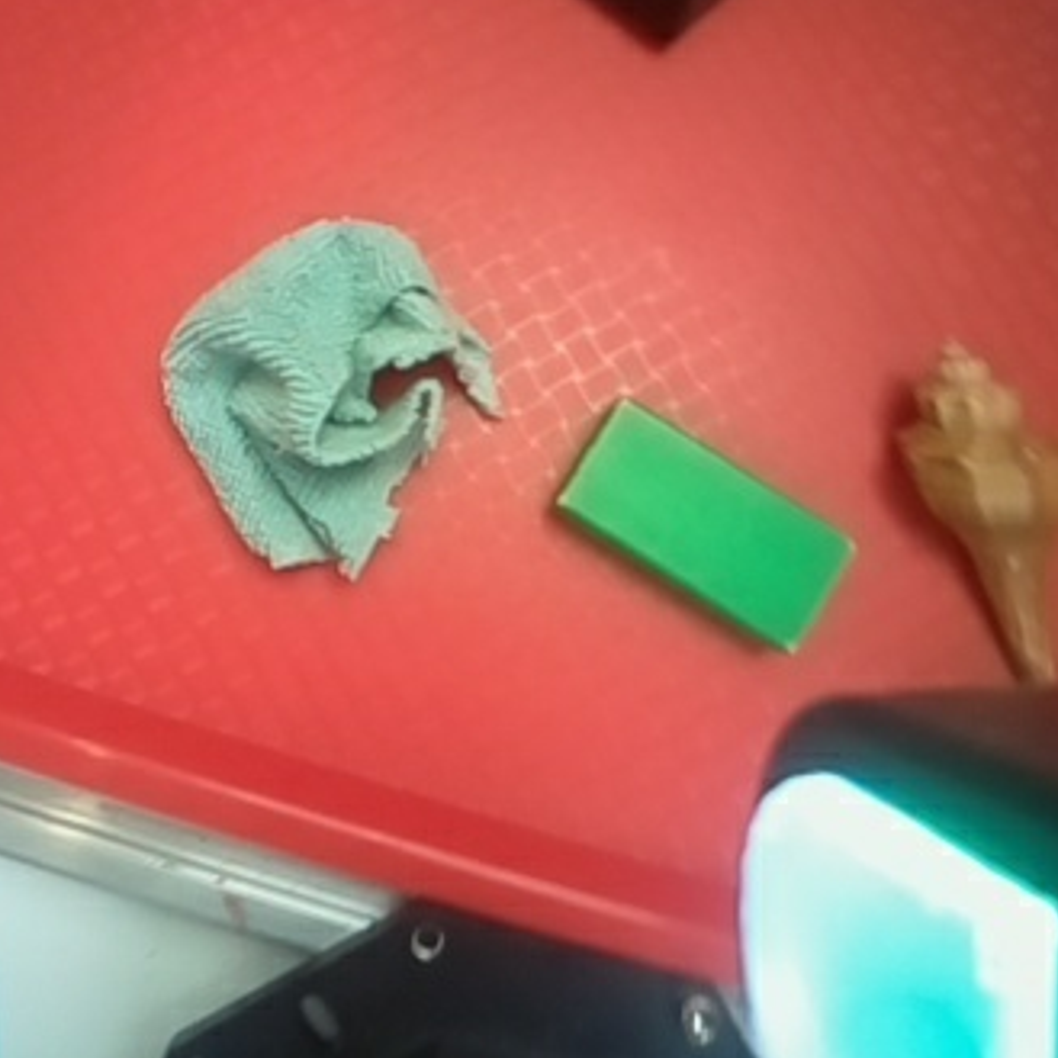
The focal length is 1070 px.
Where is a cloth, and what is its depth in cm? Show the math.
Location: (329, 390)
Edges: (210, 482), (453, 313)
Apparent size = sqrt((453 - 210)^2 + (482 - 313)^2) = 296 px
Physical size ≈ 6.6 cm
Depth = focal length * physical size / apparent size = 1070 * 6.6 / 296 = 23.9 cm
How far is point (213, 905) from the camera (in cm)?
24.2
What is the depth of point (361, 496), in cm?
23.7
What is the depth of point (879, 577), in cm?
24.4
